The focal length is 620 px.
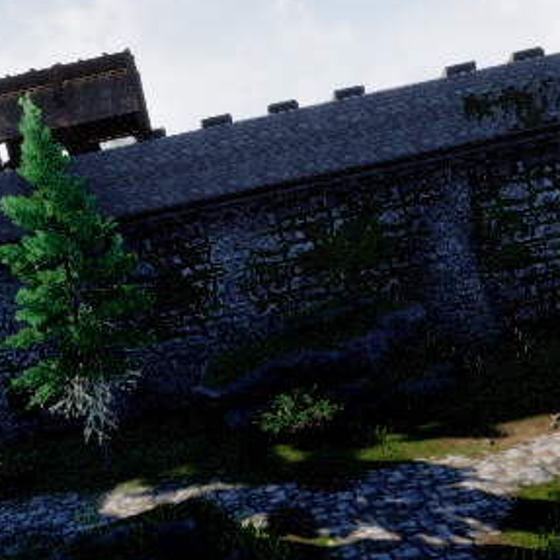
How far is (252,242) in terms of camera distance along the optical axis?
25.3 m

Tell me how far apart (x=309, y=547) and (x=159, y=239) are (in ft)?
50.6

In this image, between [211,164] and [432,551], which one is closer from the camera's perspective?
[432,551]

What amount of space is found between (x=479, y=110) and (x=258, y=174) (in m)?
8.69

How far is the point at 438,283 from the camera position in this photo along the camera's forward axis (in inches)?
1002

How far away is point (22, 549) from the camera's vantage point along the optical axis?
14092mm

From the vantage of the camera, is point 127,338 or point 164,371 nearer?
point 127,338

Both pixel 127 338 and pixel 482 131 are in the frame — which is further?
pixel 482 131

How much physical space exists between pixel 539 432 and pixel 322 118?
1397cm

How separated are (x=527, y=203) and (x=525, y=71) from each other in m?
4.94

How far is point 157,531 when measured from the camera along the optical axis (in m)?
10.2

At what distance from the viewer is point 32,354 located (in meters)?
24.4

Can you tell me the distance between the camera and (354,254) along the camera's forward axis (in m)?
25.9

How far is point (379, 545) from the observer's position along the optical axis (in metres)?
11.7

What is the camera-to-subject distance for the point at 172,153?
79.1 feet

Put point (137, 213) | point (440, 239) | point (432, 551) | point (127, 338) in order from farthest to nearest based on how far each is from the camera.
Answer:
point (440, 239) > point (137, 213) > point (127, 338) > point (432, 551)

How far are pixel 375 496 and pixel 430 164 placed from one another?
15.5 meters

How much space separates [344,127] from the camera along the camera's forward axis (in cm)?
2497

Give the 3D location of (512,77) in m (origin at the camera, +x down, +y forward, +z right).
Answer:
(-7.47, 25.73, 8.53)

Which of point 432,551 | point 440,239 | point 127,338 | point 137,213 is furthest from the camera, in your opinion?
point 440,239

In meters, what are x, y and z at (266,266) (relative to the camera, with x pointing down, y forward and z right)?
(-0.48, 25.46, -0.66)

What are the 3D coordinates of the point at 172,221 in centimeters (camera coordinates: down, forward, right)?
(-226, 2479, -434)

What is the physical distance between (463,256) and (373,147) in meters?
5.46
